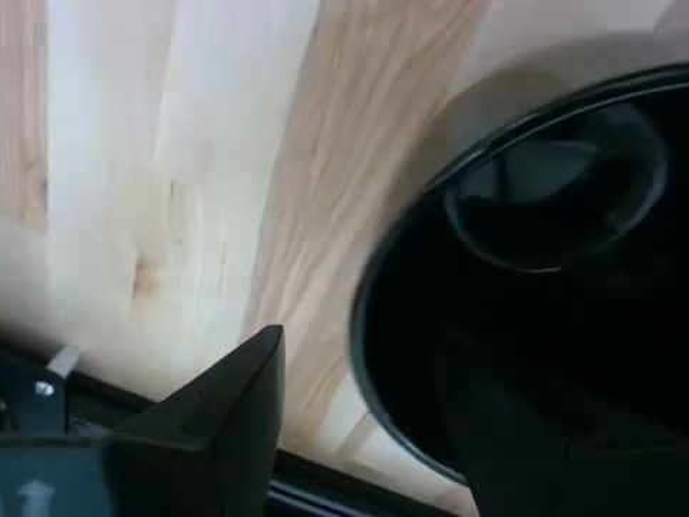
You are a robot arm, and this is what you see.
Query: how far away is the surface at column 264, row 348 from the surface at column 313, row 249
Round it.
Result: about 11 cm
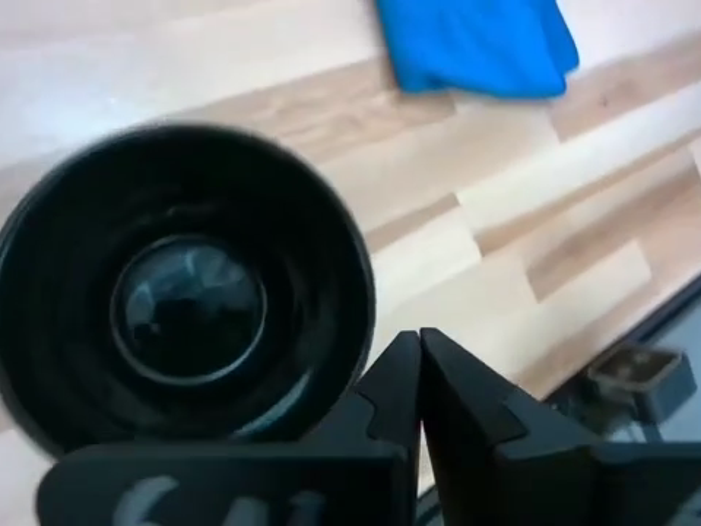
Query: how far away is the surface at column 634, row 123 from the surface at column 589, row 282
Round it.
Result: about 14 cm
